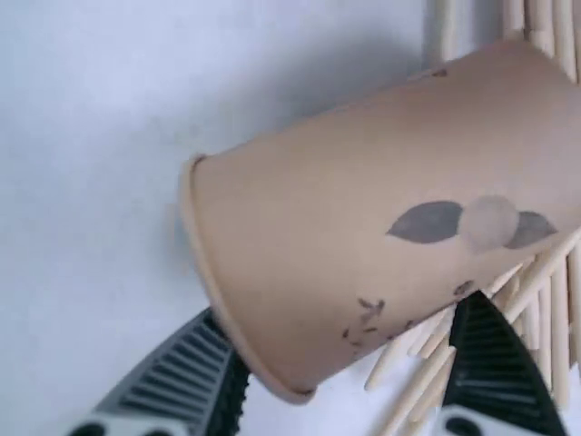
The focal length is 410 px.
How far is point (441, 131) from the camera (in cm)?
9.3
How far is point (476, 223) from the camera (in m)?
0.09
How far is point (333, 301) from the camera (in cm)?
9.1
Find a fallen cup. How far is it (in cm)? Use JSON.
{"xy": [363, 227], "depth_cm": 8.9}
